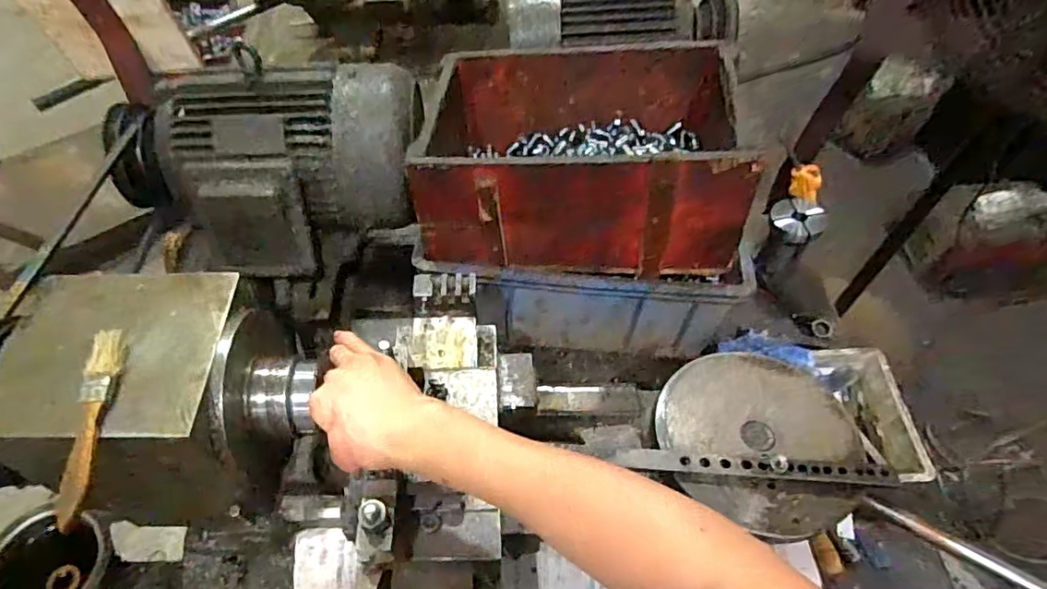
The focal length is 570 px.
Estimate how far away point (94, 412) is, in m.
0.395
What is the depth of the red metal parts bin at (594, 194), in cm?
68.9
